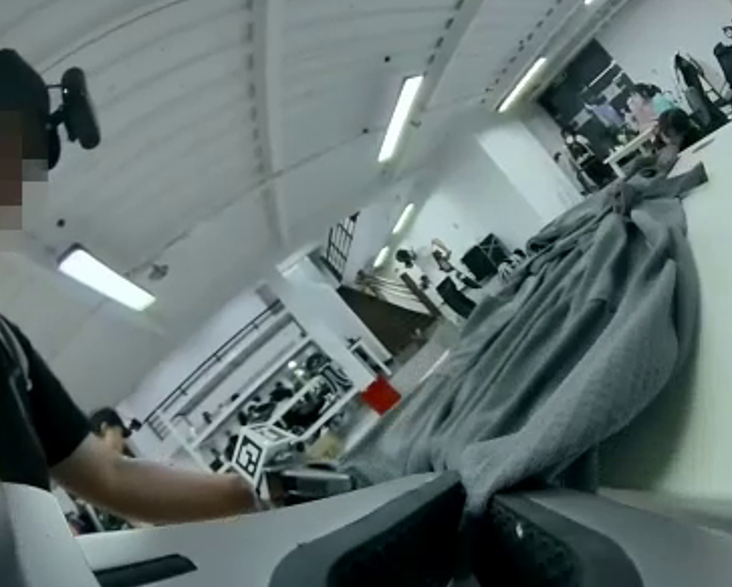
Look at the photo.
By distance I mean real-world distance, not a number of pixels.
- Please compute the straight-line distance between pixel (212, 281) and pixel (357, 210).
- I'd say 7.7 feet.
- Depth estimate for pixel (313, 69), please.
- I'd say 7.8 feet.
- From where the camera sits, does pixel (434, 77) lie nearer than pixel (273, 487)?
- No
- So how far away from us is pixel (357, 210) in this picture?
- Estimated at 16.0 feet.
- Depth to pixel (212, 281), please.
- Depth: 14.1 feet.
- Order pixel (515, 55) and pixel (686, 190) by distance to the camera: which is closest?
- That's pixel (686, 190).
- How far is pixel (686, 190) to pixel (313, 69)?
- About 9.4 feet.
